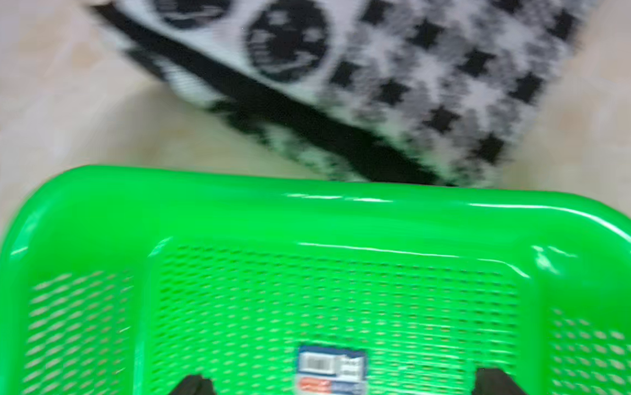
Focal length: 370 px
What distance separates the surface at (37, 250) from the camera, in mm? Return JSON.
Answer: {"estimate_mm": 240}
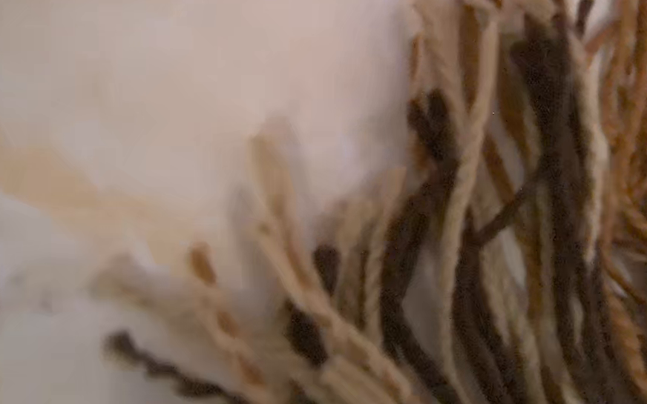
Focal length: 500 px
What distance separates the surface at (159, 12) from the camera, in mm? Return JSON.
Answer: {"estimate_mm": 87}
